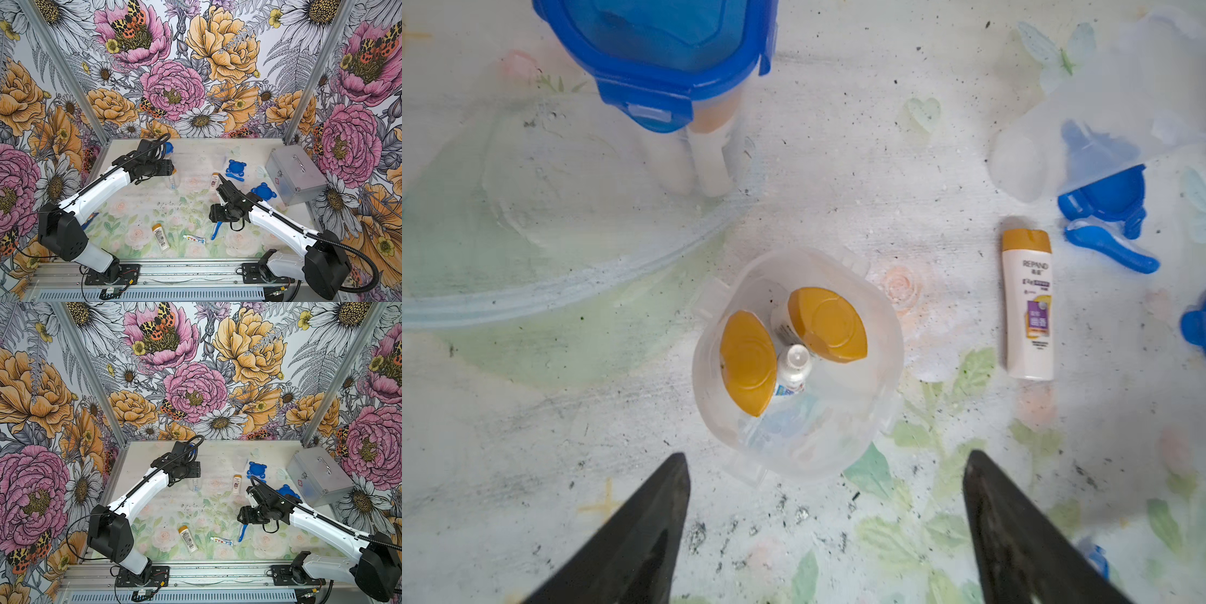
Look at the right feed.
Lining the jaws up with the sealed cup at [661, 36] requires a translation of 64mm left and 99mm up.
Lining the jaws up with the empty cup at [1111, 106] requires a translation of 178mm right and 70mm up.
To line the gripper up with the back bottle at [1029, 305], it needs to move 163mm right.
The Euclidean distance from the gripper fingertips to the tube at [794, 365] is 80mm.
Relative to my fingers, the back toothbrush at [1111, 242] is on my right.
